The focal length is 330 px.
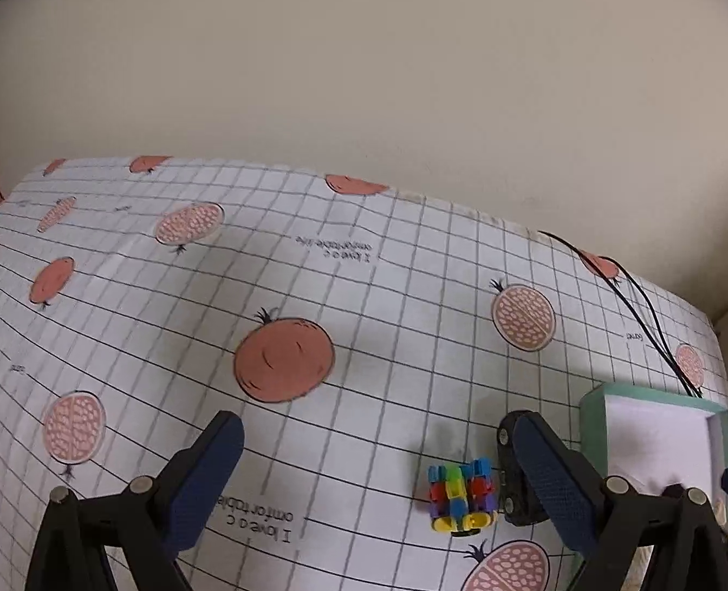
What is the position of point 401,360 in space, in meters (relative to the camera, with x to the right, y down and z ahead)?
(0.026, 0.044, 0.225)

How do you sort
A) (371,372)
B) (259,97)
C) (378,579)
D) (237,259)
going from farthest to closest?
(259,97) > (237,259) > (371,372) > (378,579)

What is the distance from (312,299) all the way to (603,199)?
339mm

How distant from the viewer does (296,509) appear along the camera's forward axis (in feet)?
0.53

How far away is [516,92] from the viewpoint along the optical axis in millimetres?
254

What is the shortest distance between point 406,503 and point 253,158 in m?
0.40

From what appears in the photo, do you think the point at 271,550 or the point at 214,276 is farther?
the point at 214,276

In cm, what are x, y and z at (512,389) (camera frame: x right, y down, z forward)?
(10.8, 6.7, 21.8)

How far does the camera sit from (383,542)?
0.15 metres

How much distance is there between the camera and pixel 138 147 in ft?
1.25

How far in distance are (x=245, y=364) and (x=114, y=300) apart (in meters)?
0.15

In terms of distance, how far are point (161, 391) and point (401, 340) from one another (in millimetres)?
176

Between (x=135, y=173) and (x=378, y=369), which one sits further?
(x=135, y=173)

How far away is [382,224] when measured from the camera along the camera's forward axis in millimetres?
305

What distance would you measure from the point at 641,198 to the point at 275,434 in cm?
44.1

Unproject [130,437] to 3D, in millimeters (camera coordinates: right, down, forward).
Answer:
(-160, 91, 169)

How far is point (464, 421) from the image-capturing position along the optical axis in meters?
0.20

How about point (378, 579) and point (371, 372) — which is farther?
point (371, 372)

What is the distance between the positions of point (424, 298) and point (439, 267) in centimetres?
3.9

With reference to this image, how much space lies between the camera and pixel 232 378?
0.21 meters

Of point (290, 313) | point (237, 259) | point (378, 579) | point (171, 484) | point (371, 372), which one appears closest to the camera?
point (171, 484)

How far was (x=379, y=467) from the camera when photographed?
0.18m

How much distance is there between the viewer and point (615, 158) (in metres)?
0.26
